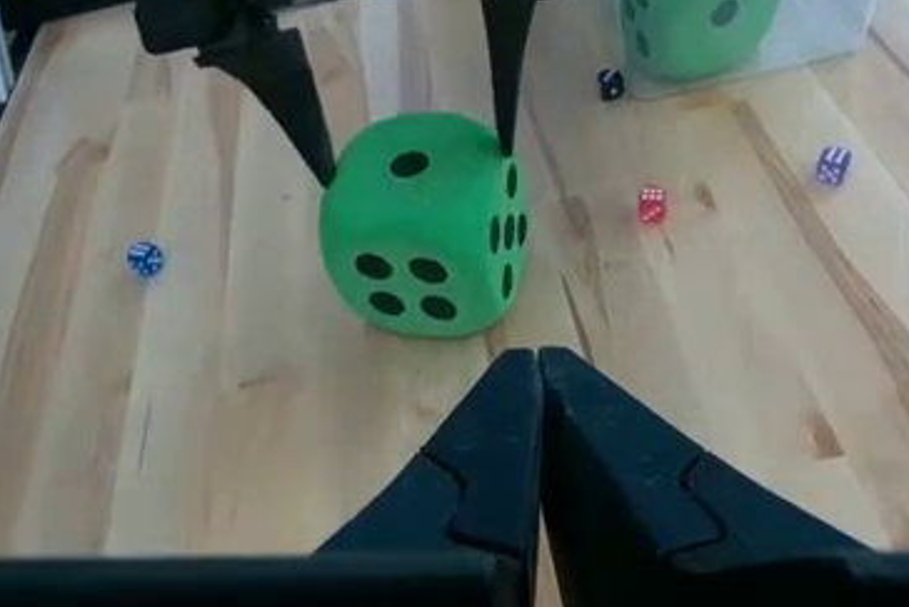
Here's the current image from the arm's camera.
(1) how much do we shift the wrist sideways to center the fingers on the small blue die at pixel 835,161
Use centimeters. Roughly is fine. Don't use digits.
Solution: Seventeen centimetres right
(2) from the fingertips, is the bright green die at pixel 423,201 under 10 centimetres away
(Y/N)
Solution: N
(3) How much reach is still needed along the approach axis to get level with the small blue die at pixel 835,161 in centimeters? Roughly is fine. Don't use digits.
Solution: Thirty-one centimetres
